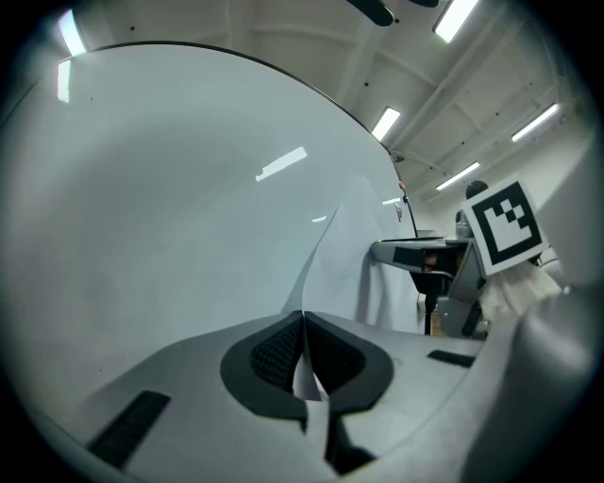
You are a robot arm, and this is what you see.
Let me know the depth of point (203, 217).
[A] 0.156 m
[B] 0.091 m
B
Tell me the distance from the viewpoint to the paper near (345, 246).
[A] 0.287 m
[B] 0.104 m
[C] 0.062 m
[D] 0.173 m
D
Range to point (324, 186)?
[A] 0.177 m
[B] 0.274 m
A
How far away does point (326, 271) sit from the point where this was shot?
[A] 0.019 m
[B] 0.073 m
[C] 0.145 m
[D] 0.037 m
C
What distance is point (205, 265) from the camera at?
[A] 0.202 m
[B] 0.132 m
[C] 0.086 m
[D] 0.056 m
C
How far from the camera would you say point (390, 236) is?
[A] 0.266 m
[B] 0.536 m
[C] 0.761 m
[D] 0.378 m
A
